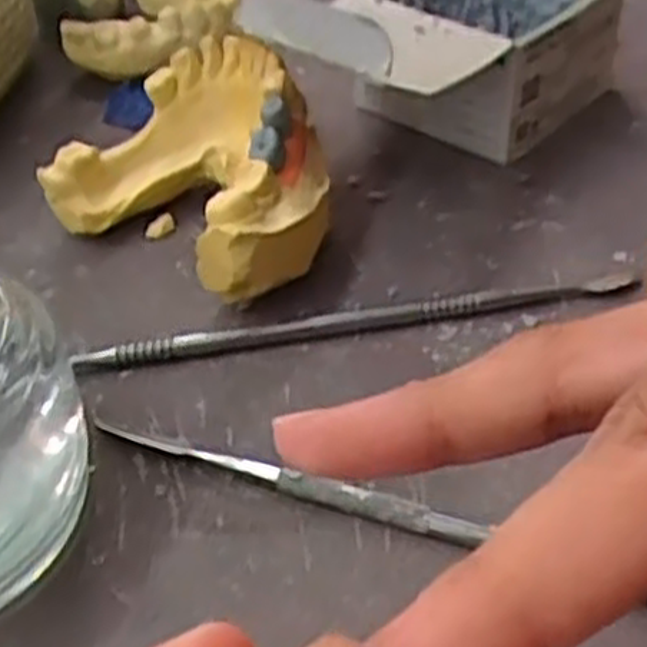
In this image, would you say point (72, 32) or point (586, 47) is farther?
point (72, 32)

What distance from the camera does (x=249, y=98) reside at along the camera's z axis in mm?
270

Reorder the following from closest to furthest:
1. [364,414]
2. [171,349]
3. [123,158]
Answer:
[364,414]
[171,349]
[123,158]

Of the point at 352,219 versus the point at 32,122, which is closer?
the point at 352,219

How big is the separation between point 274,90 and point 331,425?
0.14 m

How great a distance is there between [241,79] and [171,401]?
89mm

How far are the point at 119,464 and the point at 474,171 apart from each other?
0.438ft

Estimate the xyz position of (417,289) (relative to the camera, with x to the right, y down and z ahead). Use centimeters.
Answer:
(2.2, -0.8, 25.4)

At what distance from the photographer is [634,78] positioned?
32.6cm

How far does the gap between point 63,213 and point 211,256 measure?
54mm

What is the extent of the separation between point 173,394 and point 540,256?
0.10 metres

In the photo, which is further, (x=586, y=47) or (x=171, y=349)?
(x=586, y=47)

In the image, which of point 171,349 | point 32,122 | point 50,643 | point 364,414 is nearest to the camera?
point 364,414

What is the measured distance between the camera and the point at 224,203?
234 mm

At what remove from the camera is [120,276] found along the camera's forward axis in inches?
10.46

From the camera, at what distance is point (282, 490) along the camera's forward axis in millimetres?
208

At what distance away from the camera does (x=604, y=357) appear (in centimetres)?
13.5

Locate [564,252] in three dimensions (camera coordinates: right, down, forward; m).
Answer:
(0.059, -0.017, 0.265)

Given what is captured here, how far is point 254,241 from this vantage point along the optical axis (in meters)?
0.23

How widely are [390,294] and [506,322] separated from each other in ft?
0.09

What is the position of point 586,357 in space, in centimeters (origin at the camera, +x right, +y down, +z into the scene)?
(3.3, 0.4, 13.6)

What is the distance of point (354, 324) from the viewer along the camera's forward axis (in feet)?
0.80

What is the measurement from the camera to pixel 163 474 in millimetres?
213
